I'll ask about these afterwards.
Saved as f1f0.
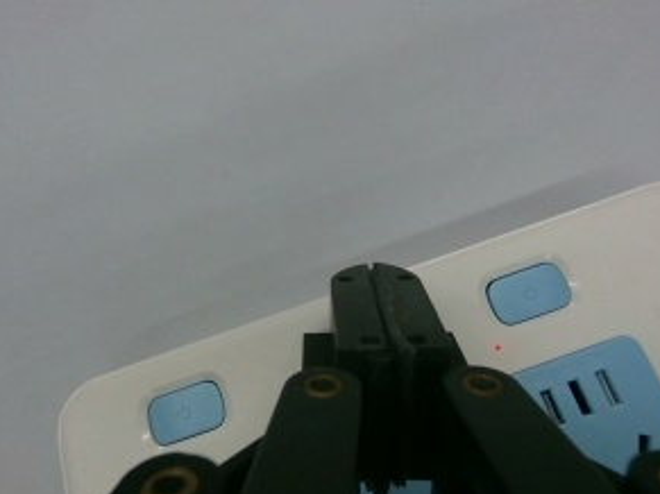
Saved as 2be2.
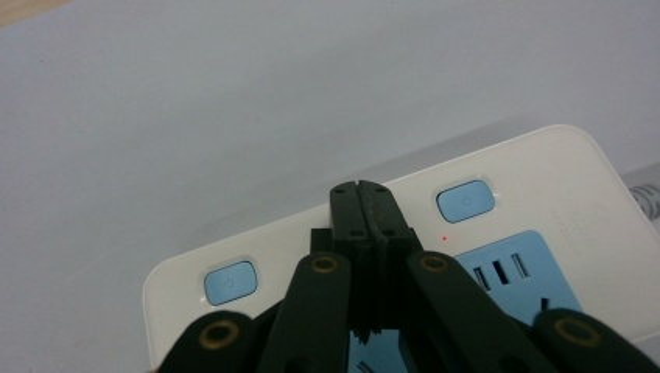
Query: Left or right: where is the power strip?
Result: right
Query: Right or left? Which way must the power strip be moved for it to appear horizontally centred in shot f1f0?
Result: left
